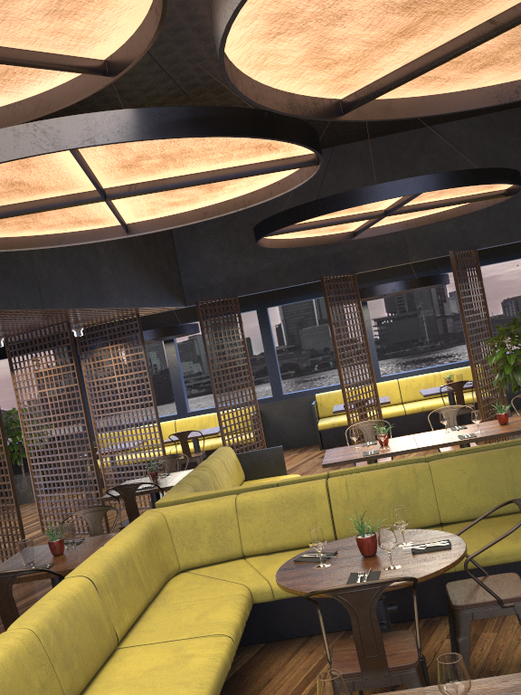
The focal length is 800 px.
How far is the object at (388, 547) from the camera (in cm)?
396.1
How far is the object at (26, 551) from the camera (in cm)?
553.8
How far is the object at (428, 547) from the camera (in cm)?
418.1
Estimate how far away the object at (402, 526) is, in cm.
432.7
